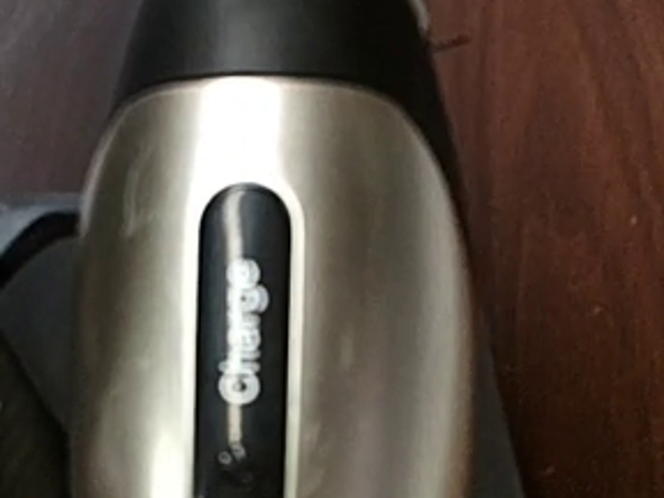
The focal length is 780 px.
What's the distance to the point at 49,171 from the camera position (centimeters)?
It's about 33.5cm away.
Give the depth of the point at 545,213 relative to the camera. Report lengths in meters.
It's about 0.163m away.
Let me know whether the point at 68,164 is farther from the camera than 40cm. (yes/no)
No.
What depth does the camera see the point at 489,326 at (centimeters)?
Roughly 16.3cm from the viewpoint.
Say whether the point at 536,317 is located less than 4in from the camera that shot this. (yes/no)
No.
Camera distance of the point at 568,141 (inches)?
Somewhere near 6.5in.
